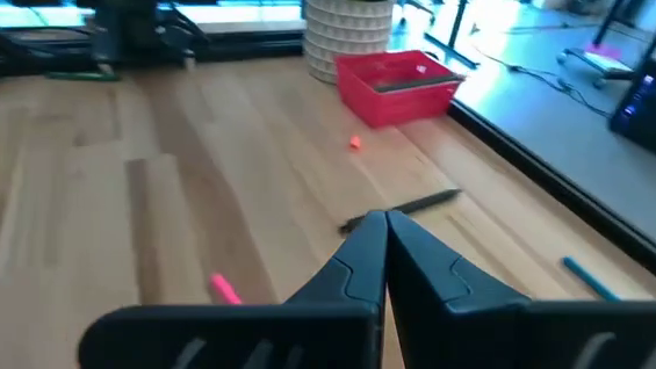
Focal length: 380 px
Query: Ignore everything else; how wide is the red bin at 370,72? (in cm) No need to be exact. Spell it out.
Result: sixteen centimetres
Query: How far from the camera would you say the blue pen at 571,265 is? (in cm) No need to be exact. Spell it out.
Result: thirty-four centimetres
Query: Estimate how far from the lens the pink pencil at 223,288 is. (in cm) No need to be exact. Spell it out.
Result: twenty-seven centimetres
